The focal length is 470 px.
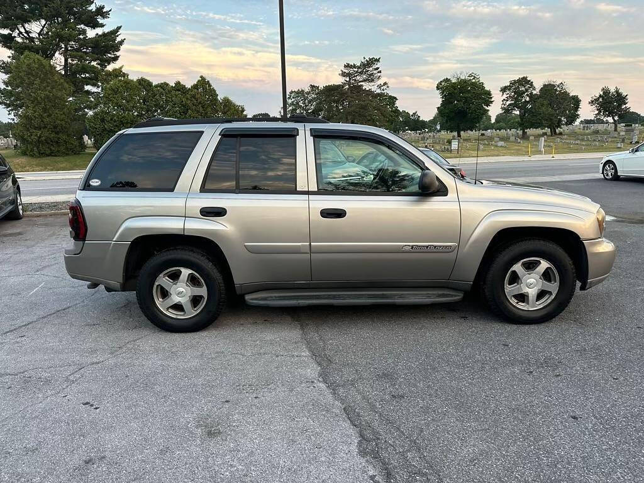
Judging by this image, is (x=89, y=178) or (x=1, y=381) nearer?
(x=1, y=381)

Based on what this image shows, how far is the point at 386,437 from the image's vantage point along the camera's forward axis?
2.66 m

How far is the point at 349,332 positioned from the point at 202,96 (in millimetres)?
30232

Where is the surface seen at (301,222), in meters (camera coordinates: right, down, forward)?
(-0.17, -0.16, 3.98)

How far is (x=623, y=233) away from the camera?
7.68m

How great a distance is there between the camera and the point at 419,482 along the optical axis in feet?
7.59

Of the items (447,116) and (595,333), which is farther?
(447,116)

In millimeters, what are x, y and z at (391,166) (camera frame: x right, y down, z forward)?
(611, -660, 4141)

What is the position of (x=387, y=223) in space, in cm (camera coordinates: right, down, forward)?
(55, -15, 398)

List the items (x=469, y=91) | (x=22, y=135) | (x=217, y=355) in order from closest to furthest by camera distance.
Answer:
1. (x=217, y=355)
2. (x=22, y=135)
3. (x=469, y=91)

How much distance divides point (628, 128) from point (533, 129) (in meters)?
15.5

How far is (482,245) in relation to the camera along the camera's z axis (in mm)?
4062

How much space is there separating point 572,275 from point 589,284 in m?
0.25

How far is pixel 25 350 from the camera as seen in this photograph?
3.87 metres

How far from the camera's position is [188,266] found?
4.07 m

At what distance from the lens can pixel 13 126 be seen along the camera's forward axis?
33.8 meters

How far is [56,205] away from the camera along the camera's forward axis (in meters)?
11.4

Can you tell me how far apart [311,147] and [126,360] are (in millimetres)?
2306

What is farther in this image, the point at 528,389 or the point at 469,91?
the point at 469,91

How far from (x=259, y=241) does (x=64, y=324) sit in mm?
2082

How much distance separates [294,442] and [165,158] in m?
2.68

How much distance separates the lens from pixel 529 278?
416cm

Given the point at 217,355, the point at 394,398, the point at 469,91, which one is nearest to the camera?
the point at 394,398
